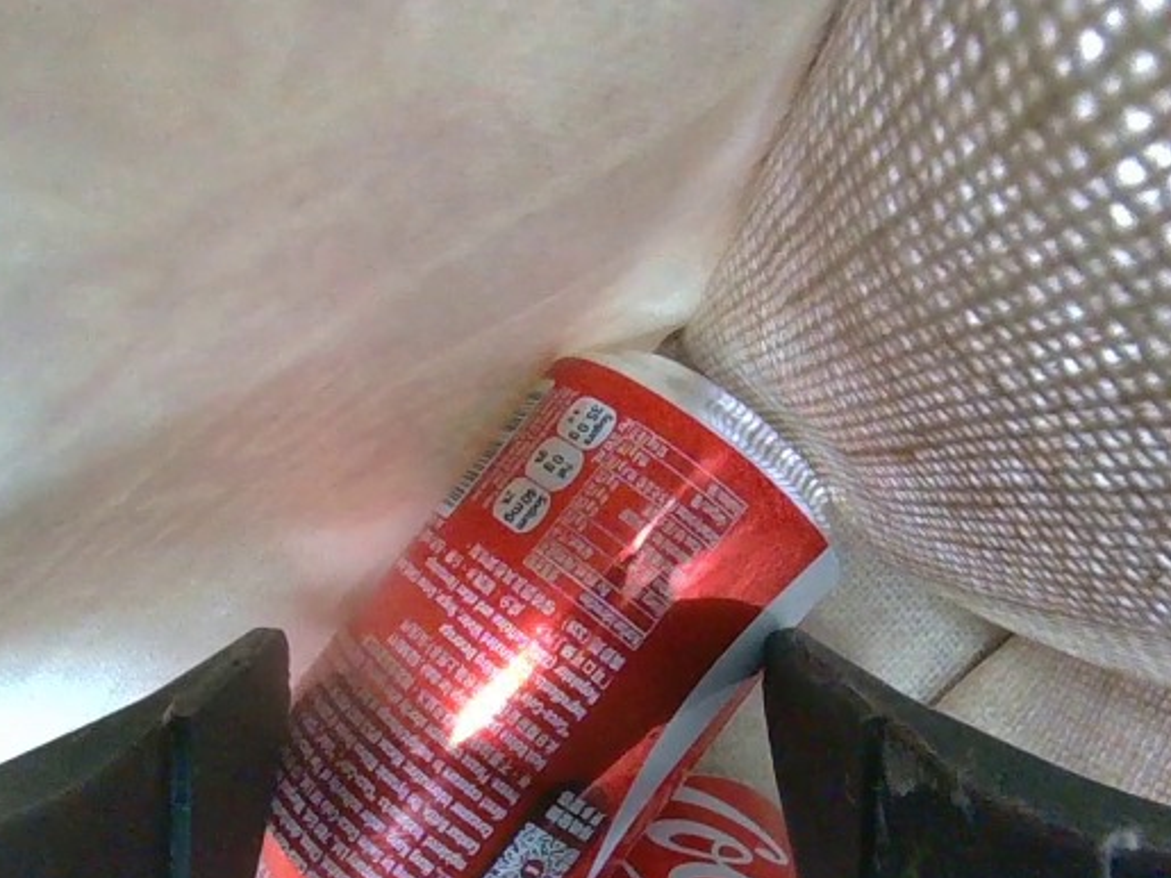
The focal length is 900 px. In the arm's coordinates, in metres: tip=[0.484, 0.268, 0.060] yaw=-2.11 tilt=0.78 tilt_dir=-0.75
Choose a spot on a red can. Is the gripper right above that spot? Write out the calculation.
Red can: pixel (546, 660)
Where the gripper would land: (526, 648)
Error right in the picture ≈ -0.001 m
Error up in the picture ≈ 0.003 m
Picture right, in the arm's axes = (cos(yaw), sin(yaw)) = (cos(-2.11), sin(-2.11)) = (-0.513, -0.858)
Picture up, in the arm's axes = (-sin(yaw), cos(yaw)) = (0.858, -0.513)
Move = error right * picture right + error up * picture up = -0.001 * (-0.513, -0.858) + 0.003 * (0.858, -0.513) = (0.003, -0.001) m
Target = tip + move = (0.484, 0.268) + (0.003, -0.001) = (0.487, 0.267) m
Length of the move = sqrt(0.003^2 + (-0.001)^2) = 0.003 m
Lined up (within 0.02 m)? 0.003 < 0.02, so yes
